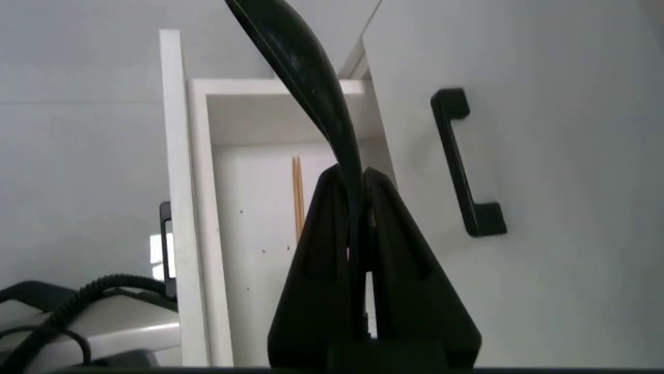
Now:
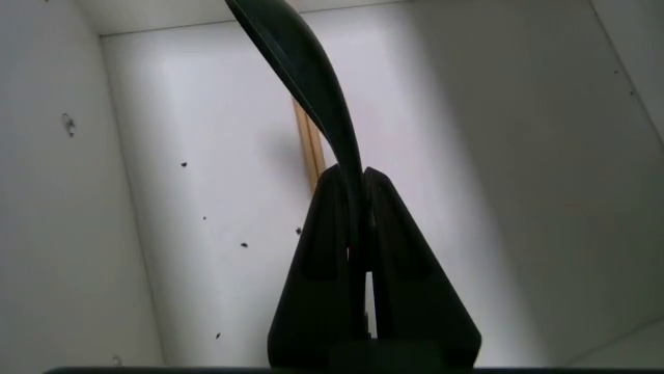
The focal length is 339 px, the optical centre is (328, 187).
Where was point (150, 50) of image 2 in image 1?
[232, 155]
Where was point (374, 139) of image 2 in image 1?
hidden
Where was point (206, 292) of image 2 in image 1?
[245, 270]
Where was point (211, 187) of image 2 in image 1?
[252, 223]
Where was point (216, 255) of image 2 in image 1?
[251, 254]
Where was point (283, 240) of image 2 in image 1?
[282, 251]
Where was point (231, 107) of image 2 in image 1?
[266, 187]
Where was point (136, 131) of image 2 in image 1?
[221, 193]
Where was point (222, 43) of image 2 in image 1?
[265, 155]
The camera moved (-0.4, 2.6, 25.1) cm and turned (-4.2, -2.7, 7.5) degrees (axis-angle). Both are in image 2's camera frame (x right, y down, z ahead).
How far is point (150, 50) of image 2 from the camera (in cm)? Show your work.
Same point in image 1: (232, 155)
Lens distortion: small
Corrected for the turn = (232, 155) rotated by (4.2, 2.7, -7.5) degrees = (243, 142)
Parallax in x = 243 - 150 = 93 px
Pixels from centre = 243 - 328 = -85 px
Depth = (focal length * move right - pixels from centre * move ahead) / parallax = (339 * (-0.4) - (-85) * 25.1) / 93 = (-135.6 - (-2133.5)) / 93 = 1997.9 / 93 = 21.5 cm
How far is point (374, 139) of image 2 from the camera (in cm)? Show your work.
Same point in image 1: hidden, so can't triangulate
Estimated depth ≈ 22.6 cm
